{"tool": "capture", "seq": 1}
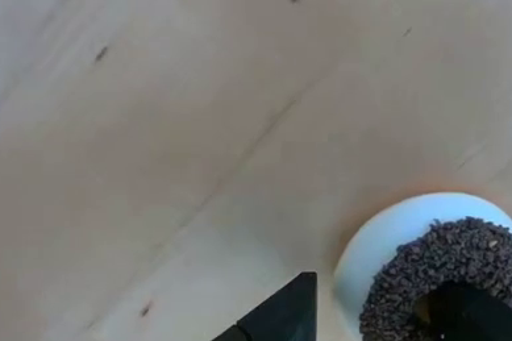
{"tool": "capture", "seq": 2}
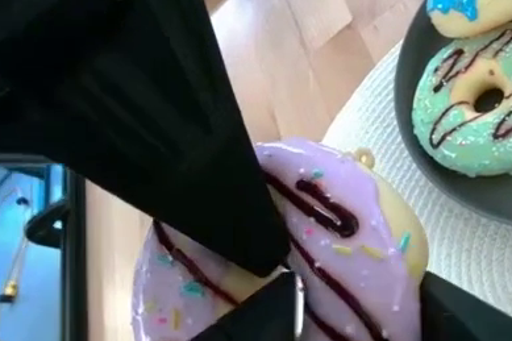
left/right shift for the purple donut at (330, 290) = 8 mm left
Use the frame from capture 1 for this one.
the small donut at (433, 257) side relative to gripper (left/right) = Right
